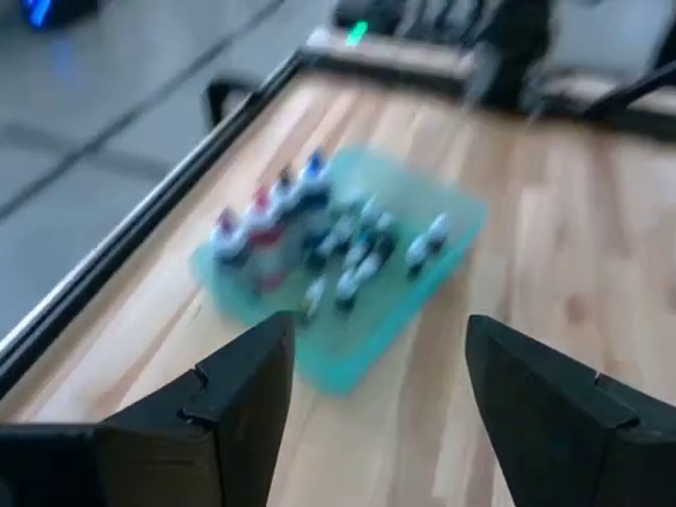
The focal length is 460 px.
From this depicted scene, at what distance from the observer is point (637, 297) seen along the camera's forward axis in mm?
479

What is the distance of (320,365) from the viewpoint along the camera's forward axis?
1.362ft

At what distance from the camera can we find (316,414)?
0.38 m

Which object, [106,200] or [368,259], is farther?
[106,200]

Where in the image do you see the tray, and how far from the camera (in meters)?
(379, 331), 0.443 meters

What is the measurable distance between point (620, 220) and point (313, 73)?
56.3 cm

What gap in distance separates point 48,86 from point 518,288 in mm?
2934

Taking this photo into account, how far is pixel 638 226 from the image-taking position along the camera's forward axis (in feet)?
1.85

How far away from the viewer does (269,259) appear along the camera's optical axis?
0.45 m

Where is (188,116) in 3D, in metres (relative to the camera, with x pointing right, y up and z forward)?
(-0.776, 0.711, 2.383)

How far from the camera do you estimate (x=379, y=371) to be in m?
0.41

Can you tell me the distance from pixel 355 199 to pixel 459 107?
1.034ft

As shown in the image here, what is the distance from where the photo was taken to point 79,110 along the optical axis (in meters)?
2.40

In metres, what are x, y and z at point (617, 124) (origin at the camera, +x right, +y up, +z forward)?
(0.450, 0.207, 0.720)

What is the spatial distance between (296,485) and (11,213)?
77.75 inches

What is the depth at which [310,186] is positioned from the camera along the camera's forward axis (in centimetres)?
46.0

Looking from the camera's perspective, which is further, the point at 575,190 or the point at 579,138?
the point at 579,138

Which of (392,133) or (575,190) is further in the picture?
(392,133)
